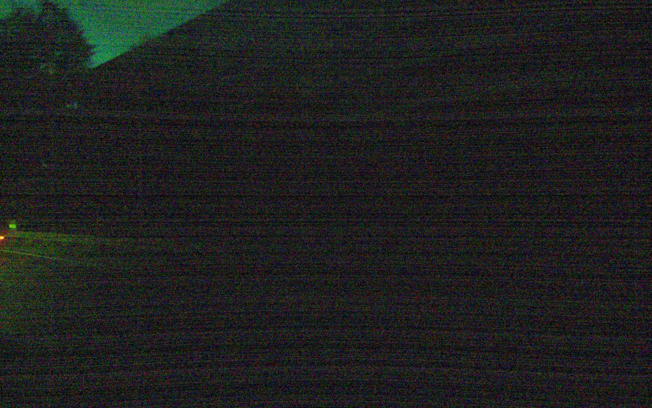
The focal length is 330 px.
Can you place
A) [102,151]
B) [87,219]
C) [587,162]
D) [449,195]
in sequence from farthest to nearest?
[102,151] → [87,219] → [587,162] → [449,195]

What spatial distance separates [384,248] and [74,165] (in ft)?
85.3

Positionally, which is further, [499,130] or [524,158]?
[499,130]

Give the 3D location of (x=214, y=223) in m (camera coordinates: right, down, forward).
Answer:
(-4.89, 0.58, 14.51)

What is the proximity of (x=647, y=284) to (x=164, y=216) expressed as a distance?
1712 centimetres

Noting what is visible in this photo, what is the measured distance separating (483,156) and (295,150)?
49.1 ft

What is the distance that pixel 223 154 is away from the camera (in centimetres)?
2719

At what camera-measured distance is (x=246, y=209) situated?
14698 millimetres

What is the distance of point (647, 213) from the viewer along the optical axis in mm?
7670

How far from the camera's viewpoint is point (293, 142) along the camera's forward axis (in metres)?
22.1

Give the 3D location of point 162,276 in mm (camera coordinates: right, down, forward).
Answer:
(-3893, 1513, 7908)

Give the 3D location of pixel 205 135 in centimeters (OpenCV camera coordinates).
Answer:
(-900, -531, 2484)

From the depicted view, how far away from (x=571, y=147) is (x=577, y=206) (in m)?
5.81

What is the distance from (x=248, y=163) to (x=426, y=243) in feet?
68.2

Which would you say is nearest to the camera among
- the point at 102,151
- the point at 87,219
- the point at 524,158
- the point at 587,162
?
the point at 587,162

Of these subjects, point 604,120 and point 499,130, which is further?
point 499,130

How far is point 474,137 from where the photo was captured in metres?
19.5

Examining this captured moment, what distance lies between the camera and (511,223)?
876cm

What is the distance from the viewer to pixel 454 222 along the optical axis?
30.7 ft

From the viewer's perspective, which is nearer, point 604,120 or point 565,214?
point 565,214

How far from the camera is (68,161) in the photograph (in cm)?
2175

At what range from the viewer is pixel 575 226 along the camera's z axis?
7.76 meters

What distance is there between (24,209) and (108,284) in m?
26.8
